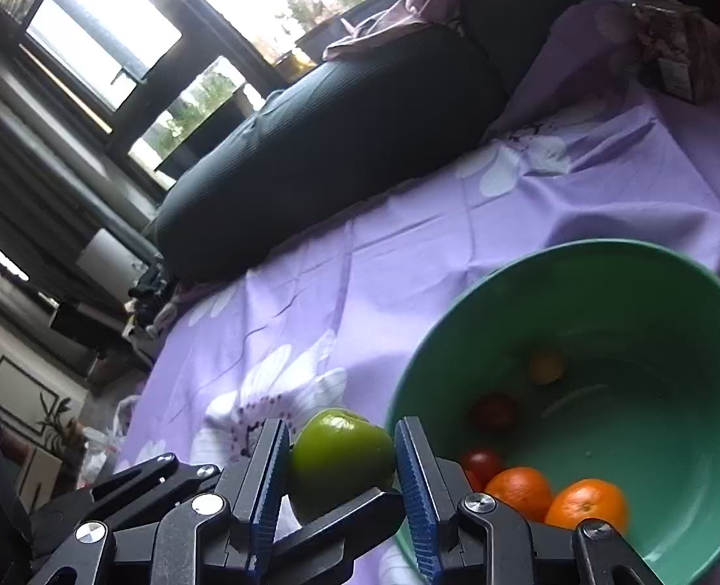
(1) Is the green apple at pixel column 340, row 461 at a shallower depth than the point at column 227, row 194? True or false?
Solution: True.
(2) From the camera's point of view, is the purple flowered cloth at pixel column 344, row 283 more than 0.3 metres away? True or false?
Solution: True.
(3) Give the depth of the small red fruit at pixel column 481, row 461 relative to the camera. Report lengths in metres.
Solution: 0.219 metres or so.
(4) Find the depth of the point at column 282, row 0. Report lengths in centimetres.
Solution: Looks like 103.6 centimetres.
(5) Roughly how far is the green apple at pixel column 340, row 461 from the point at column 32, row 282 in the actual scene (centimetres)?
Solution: Somewhere around 190.2 centimetres.
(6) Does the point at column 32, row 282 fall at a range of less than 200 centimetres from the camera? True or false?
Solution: True.
